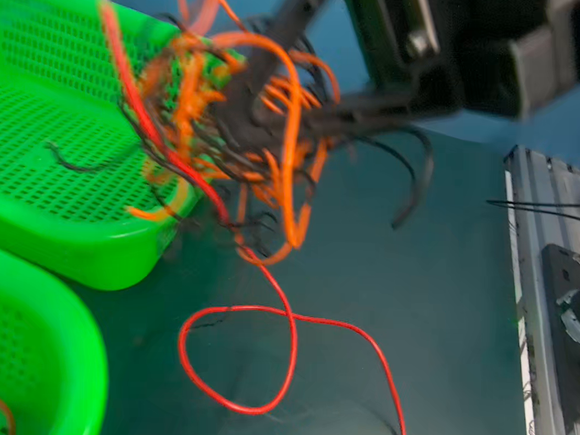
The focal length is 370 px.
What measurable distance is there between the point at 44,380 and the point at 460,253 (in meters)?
0.381

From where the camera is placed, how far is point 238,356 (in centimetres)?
25.7

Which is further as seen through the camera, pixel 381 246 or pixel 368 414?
pixel 381 246

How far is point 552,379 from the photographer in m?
0.321

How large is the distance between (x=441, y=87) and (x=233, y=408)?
204 millimetres

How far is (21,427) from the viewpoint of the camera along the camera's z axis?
7.21 inches

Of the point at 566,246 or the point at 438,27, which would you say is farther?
the point at 566,246

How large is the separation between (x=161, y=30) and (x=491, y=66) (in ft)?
1.106

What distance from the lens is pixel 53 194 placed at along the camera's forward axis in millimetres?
308

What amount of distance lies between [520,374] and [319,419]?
187 mm

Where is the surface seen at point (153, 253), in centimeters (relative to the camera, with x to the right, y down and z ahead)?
(-10.0, 2.5, 25.5)

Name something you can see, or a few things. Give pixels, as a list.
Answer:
- long red cable [242,408]

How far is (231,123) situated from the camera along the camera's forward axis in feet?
0.397

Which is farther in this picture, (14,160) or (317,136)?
(14,160)

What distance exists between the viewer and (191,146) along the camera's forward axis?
0.399 ft

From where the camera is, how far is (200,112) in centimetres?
11.8

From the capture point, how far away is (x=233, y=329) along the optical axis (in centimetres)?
27.0

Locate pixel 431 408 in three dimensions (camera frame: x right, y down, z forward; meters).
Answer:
(0.103, 0.133, 0.273)
